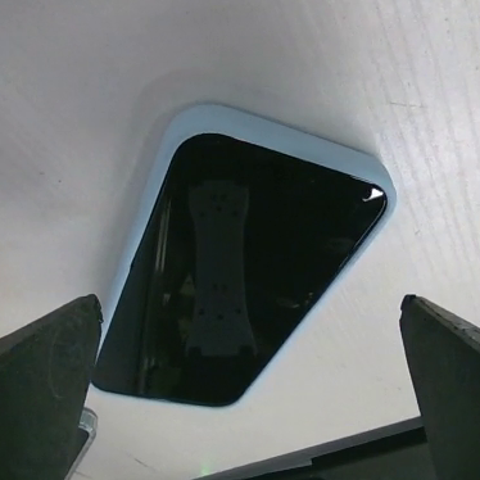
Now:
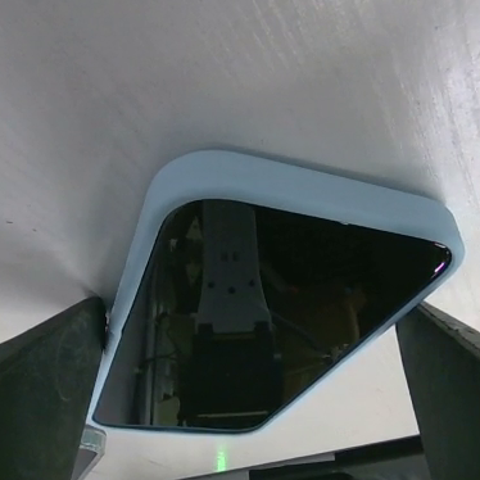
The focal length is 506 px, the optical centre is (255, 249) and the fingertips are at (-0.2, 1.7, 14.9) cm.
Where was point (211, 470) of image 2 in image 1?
[195, 474]
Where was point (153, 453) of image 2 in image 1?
[139, 449]
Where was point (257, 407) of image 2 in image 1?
[235, 377]
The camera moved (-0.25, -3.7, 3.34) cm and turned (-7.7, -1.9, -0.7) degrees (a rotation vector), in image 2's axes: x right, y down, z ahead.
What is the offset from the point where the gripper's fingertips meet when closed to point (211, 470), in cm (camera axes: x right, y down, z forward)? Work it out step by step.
Match in image 1: (195, 474)
Lens distortion: small
Corrected for the turn = (195, 474) rotated by (7.7, 1.9, 0.7) degrees = (212, 396)
Disparity in y = 396 - 470 = -74 px
Pixels from centre = 396 - 249 = 147 px
Depth = (focal length * move down - pixels from centre * move ahead) / disparity = (506 * (-3.7) - 147 * 3.34) / (-74) = (-1872.2 - 490.98) / (-74) = -2363.18 / (-74) = 31.9 cm
Right of the camera = (x - centre x) * depth / focal length = (211 - 255) * 31.9 / 506 = -2.8 cm
Down from the camera = (y - centre y) * depth / focal length = (470 - 249) * 31.9 / 506 = 13.9 cm
Offset = (right, down, depth) - fingertips = (-2.8, 13.9, 31.9) - (-0.2, 1.7, 14.9) = (-2.6, 12.2, 17.0) cm
Would closing now pinch that exact spot? no
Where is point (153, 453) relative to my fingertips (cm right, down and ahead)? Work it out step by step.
Match in image 1: (139, 449)
Lens distortion: small
Corrected for the turn = (139, 449) rotated by (7.7, 1.9, 0.7) degrees = (159, 372)
Disparity in y = 372 - 453 = -81 px
Pixels from centre = 372 - 249 = 123 px
Depth = (focal length * move down - pixels from centre * move ahead) / disparity = (506 * (-3.7) - 123 * 3.34) / (-81) = (-1872.2 - 410.82) / (-81) = -2283.02 / (-81) = 28.2 cm
Right of the camera = (x - centre x) * depth / focal length = (153 - 255) * 28.2 / 506 = -5.7 cm
Down from the camera = (y - centre y) * depth / focal length = (453 - 249) * 28.2 / 506 = 11.4 cm
Offset = (right, down, depth) - fingertips = (-5.7, 11.4, 28.2) - (-0.2, 1.7, 14.9) = (-5.5, 9.7, 13.3) cm
Would closing now pinch that exact spot? no
